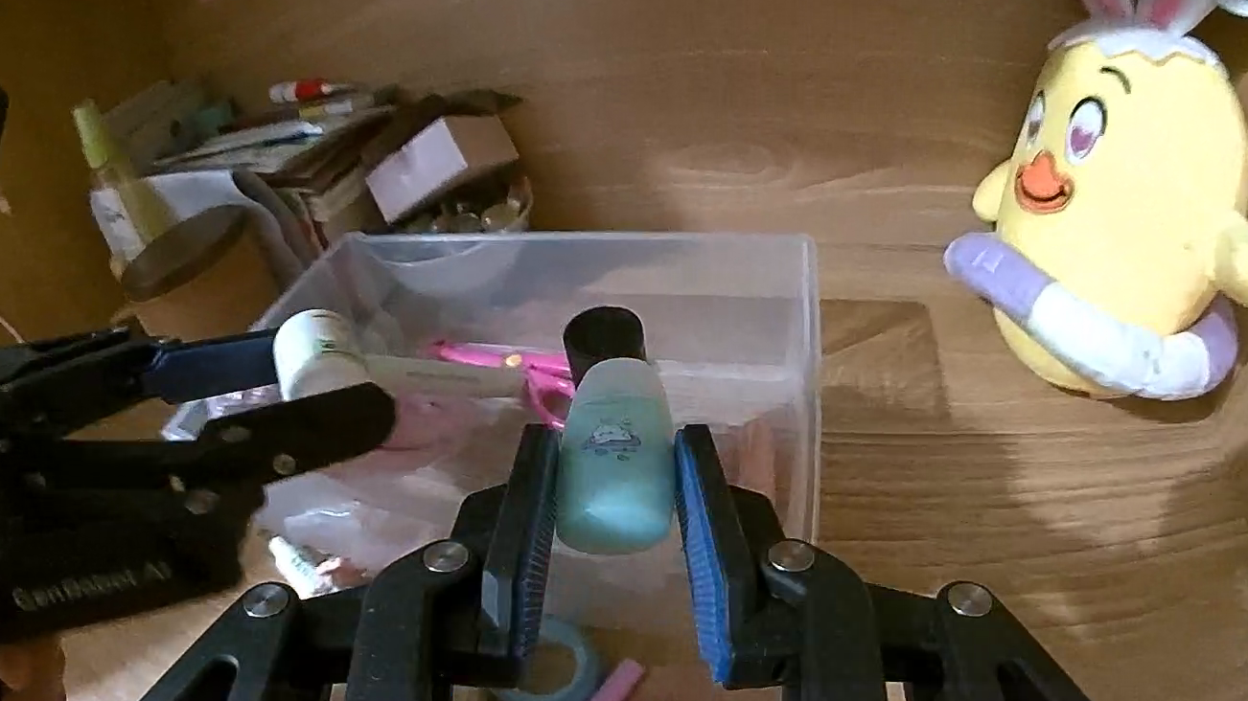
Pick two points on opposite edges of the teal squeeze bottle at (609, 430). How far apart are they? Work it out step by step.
Real span ≈ 2.3 cm
Edge pixels: (565, 429), (673, 433)
Span in pixels = √((673 − 565)² + (433 − 429)²) = 108 px
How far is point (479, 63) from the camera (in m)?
0.359
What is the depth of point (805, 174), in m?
0.346
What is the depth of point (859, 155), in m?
0.329
